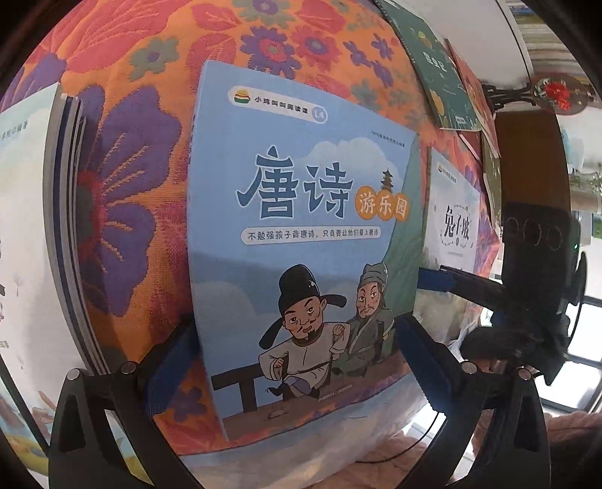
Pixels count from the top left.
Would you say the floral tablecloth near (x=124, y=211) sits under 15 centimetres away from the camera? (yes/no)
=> yes
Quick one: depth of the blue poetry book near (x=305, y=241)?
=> 12.2 centimetres
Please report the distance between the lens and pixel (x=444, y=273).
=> 18.2 centimetres
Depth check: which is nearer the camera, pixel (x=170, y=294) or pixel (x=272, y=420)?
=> pixel (x=170, y=294)
